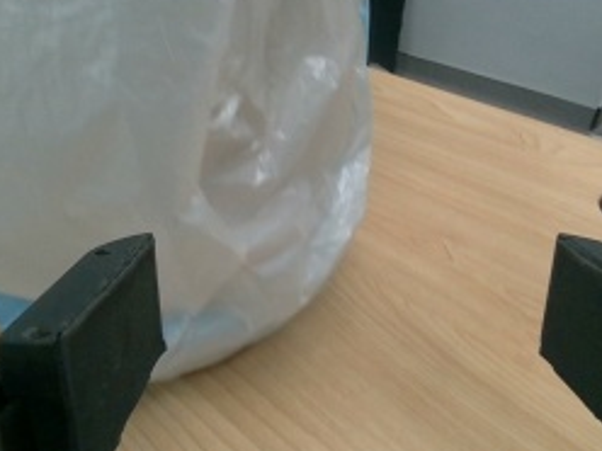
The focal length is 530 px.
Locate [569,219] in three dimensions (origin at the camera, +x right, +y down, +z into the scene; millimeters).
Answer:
(187, -4, 366)

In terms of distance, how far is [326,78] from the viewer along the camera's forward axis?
220 mm

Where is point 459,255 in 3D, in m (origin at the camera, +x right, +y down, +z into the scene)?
(0.103, 0.020, 0.342)

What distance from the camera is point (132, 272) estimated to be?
3.38 inches

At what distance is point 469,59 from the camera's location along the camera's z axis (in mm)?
1801

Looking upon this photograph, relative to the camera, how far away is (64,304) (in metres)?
0.073

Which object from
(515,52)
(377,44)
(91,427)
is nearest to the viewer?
(91,427)

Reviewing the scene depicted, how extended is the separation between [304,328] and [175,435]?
90mm

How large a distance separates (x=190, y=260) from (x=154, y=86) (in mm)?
66

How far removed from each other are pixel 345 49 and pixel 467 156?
0.243m

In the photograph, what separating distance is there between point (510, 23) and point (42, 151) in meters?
1.776

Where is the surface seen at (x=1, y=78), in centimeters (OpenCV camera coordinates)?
(-7.5, -3.7, 13.3)

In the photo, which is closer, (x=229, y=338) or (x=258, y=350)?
(x=229, y=338)

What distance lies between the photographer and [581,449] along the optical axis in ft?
0.780

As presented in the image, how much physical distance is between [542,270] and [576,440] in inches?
4.53

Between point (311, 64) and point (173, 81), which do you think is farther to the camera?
point (311, 64)

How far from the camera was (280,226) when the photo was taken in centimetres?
22.7

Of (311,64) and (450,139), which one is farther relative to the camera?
(450,139)

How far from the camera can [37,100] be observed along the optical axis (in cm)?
13.6

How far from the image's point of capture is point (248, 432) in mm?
253

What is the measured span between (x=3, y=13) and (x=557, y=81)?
1.792 m

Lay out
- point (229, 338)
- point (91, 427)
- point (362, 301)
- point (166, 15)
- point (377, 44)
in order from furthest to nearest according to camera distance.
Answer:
1. point (377, 44)
2. point (362, 301)
3. point (229, 338)
4. point (166, 15)
5. point (91, 427)

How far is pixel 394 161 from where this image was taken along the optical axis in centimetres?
43.2
